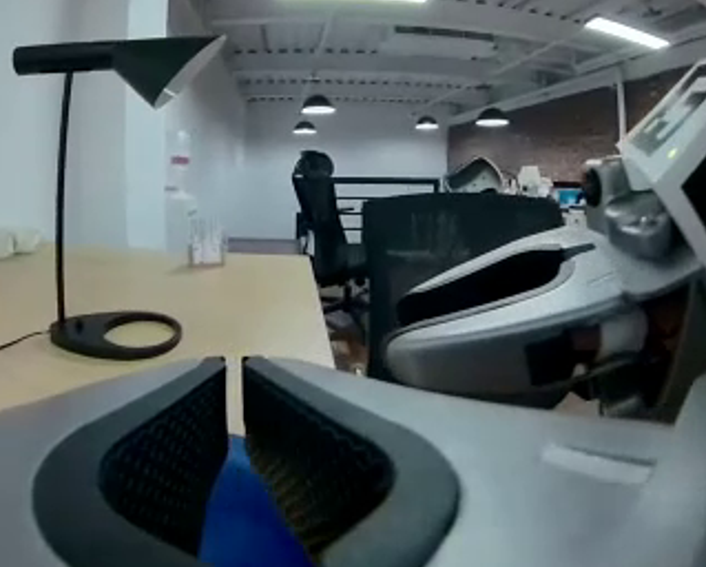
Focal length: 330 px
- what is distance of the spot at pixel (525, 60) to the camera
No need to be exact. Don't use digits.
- four hundred twenty-six centimetres
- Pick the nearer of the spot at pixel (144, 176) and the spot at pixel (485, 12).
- the spot at pixel (144, 176)
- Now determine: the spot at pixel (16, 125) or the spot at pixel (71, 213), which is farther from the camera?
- the spot at pixel (71, 213)
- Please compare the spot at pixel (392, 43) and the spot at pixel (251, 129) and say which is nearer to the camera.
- the spot at pixel (392, 43)
